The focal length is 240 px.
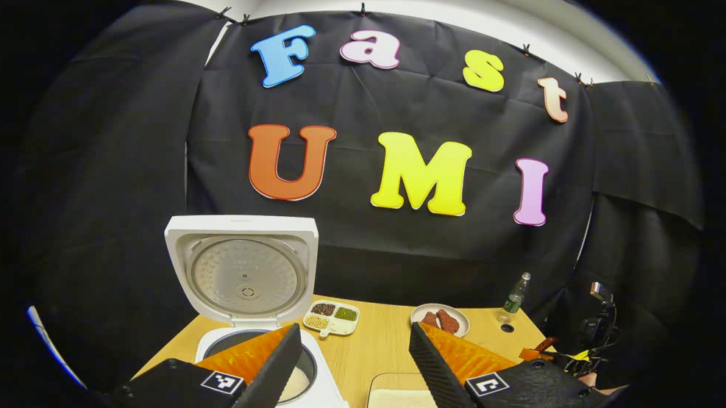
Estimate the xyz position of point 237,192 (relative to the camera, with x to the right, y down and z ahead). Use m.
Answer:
(-0.437, -0.056, 0.736)

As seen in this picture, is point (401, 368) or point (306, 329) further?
point (306, 329)

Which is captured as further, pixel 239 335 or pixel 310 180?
pixel 310 180

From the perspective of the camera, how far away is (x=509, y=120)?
0.732 metres

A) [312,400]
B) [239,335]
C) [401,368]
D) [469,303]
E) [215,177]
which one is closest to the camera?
[312,400]

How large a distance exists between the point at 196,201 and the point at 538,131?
1354 millimetres

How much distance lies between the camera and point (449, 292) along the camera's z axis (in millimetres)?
809

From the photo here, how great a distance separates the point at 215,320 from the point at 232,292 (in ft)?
0.296

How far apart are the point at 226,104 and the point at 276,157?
1.102 ft

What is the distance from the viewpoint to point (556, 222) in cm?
70.3

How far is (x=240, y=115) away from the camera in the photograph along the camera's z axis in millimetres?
708

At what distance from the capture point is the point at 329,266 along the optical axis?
2.541 feet

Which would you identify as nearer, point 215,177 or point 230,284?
point 230,284

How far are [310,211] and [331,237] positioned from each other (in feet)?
0.389

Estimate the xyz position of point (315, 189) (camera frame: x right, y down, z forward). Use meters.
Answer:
(-0.155, -0.056, 0.752)

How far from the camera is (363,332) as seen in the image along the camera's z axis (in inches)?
21.63

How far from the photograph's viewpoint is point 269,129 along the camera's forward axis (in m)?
0.722

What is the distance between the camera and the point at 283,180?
0.743 m

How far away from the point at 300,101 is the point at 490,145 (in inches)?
27.33

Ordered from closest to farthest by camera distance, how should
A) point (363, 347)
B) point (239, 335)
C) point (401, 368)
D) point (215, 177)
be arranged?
point (239, 335) → point (401, 368) → point (363, 347) → point (215, 177)

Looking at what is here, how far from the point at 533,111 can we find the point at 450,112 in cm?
38.8

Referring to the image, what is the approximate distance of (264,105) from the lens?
711 millimetres

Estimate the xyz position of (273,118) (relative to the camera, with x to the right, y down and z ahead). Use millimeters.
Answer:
(-303, -339, 720)
